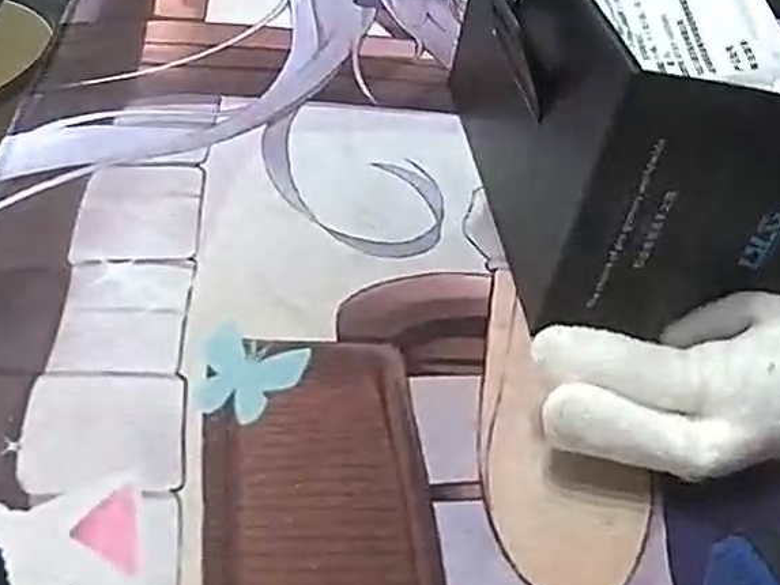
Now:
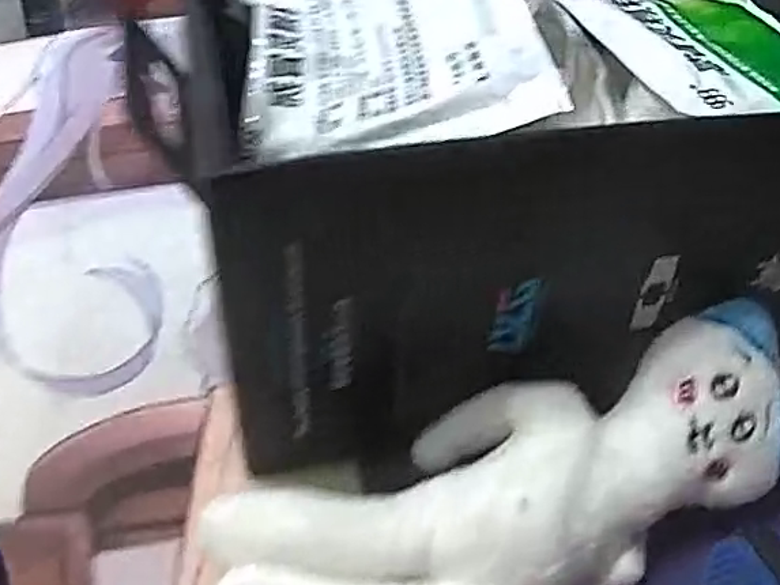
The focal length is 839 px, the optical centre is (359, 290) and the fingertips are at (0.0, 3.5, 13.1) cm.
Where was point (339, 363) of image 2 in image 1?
[646, 246]
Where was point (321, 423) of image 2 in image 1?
[605, 299]
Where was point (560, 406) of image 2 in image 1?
out of view
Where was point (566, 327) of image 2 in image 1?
out of view
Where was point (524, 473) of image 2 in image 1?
[770, 347]
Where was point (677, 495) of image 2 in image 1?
out of view
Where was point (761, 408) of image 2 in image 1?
out of view
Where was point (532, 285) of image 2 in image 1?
out of view
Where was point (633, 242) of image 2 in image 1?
out of view
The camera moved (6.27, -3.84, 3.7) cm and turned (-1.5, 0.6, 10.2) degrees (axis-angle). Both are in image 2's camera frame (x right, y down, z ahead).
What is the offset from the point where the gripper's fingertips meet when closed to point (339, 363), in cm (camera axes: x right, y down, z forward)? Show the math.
Match in image 1: (646, 246)
Lens distortion: small
Corrected for the turn = (646, 246) rotated by (1.5, -0.6, -10.2) degrees = (623, 175)
Parallax in x = 623 - 339 = 284 px
Pixels from centre = 623 - 359 = 264 px
Depth = (focal length * move right - pixels from centre * move ahead) / parallax = (839 * 6.27 - 264 * 3.7) / 284 = (5260.53 - 976.8) / 284 = 4283.73 / 284 = 15.1 cm
Right of the camera = (x - centre x) * depth / focal length = (339 - 359) * 15.1 / 839 = -0.4 cm
Down from the camera = (y - centre y) * depth / focal length = (363 - 290) * 15.1 / 839 = 1.3 cm
Offset = (right, down, depth) - fingertips = (-0.4, 1.3, 15.1) - (0.0, 3.5, 13.1) = (-0.4, -2.2, 2.0) cm
Would closing now pinch that exact spot? no
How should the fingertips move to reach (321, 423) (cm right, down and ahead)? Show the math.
Match in image 1: (605, 299)
Lens distortion: small
Corrected for the turn = (605, 299) rotated by (1.5, -0.6, -10.2) degrees = (591, 234)
Parallax in x = 591 - 321 = 270 px
Pixels from centre = 591 - 359 = 232 px
Depth = (focal length * move right - pixels from centre * move ahead) / parallax = (839 * 6.27 - 232 * 3.7) / 270 = (5260.53 - 858.4) / 270 = 4402.13 / 270 = 16.3 cm
Right of the camera = (x - centre x) * depth / focal length = (321 - 359) * 16.3 / 839 = -0.7 cm
Down from the camera = (y - centre y) * depth / focal length = (423 - 290) * 16.3 / 839 = 2.6 cm
Offset = (right, down, depth) - fingertips = (-0.7, 2.6, 16.3) - (0.0, 3.5, 13.1) = (-0.7, -0.9, 3.2) cm
Would closing now pinch that exact spot? no
